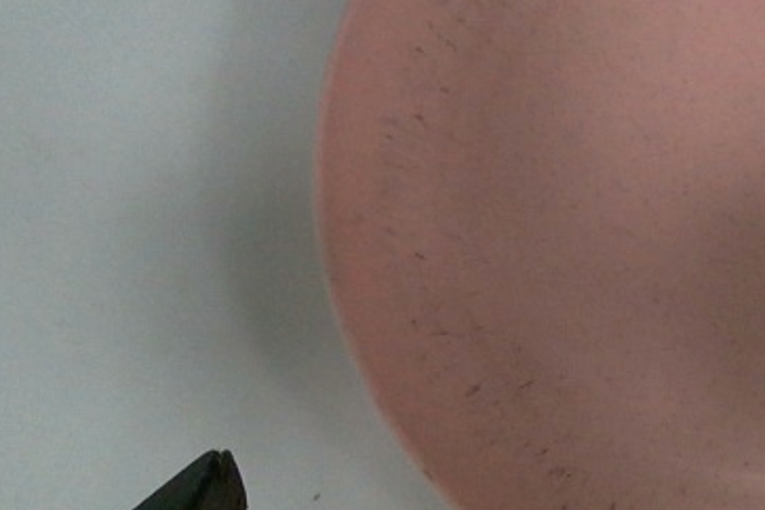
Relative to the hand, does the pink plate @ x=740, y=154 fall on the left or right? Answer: right
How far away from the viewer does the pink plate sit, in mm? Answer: 224
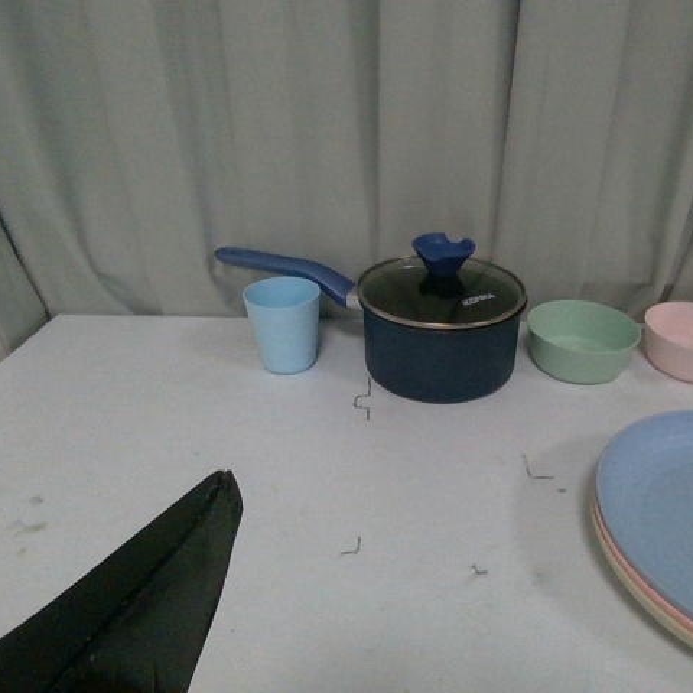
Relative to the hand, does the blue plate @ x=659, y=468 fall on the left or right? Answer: right
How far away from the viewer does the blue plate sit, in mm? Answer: 464
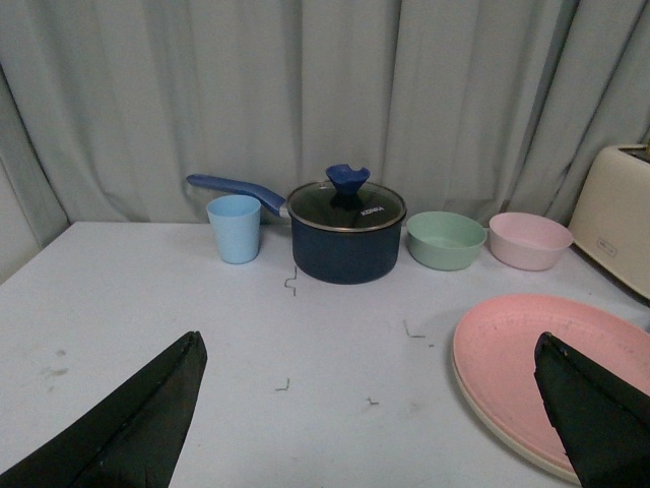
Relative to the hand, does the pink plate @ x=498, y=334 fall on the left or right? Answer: right
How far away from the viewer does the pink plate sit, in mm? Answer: 461
